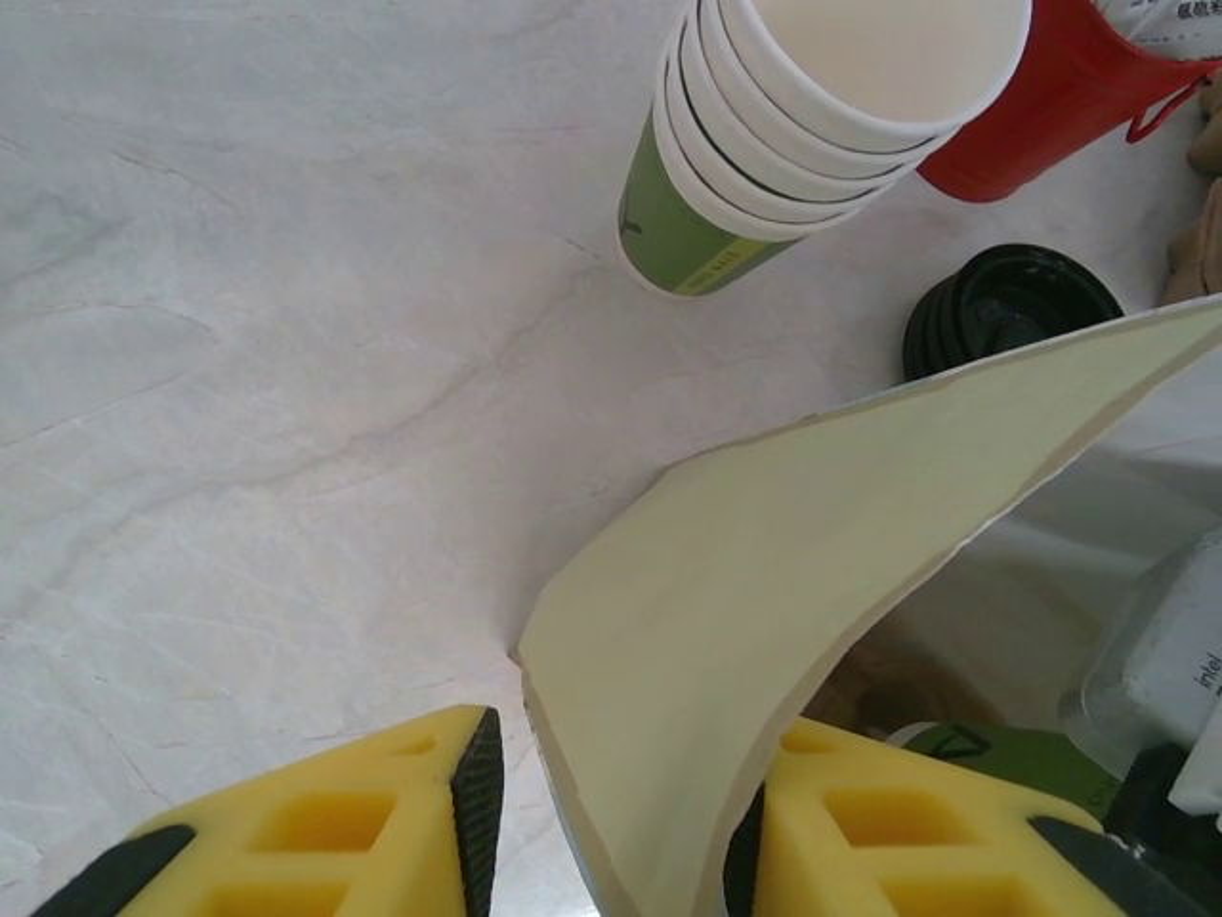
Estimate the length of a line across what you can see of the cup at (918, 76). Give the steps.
Physical span: about 6.9 cm
Opposite edges: (753, 76), (1009, 76)
Apparent span = 1009 - 753 = 256 px
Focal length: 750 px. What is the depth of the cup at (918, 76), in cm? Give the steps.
Distance = focal length * physical span / apparent span = 750 * 6.9 / 256 = 20.2 cm
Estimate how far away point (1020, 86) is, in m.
0.33
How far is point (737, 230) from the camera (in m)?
0.26
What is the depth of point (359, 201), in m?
0.33
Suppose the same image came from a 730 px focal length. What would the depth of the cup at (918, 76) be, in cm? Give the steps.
Distance = focal length * physical span / apparent span = 730 * 6.9 / 256 = 19.7 cm
